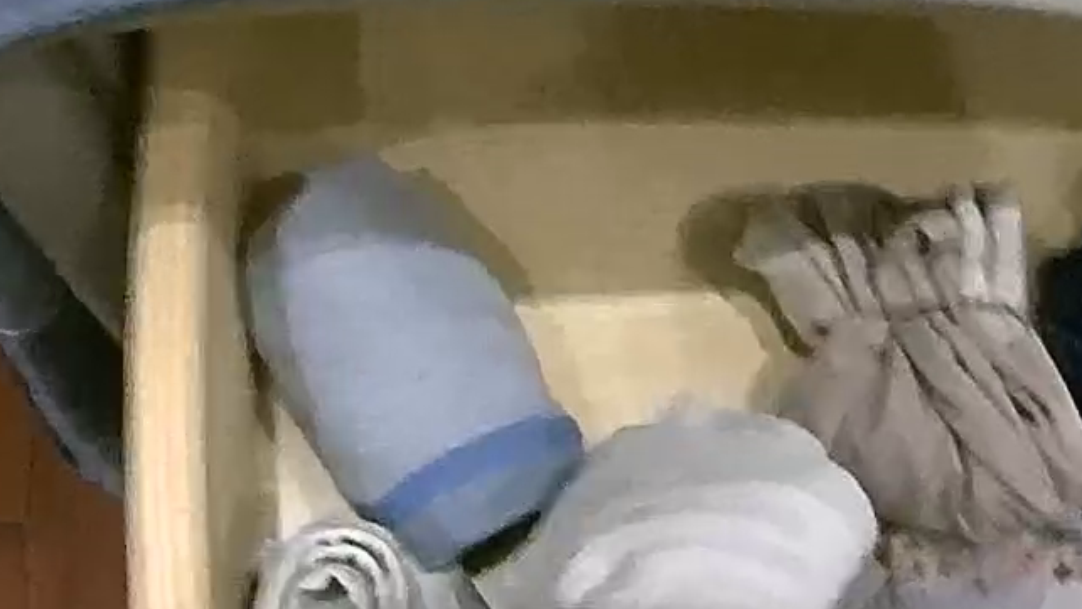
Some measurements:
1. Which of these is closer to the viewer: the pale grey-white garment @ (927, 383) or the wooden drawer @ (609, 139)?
the pale grey-white garment
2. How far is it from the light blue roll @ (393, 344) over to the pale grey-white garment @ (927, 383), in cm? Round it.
approximately 13 centimeters
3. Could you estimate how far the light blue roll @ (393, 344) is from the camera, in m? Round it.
approximately 0.24 meters
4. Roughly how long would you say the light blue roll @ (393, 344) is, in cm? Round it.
approximately 10 centimeters
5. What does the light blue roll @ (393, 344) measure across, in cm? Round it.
approximately 6 centimeters
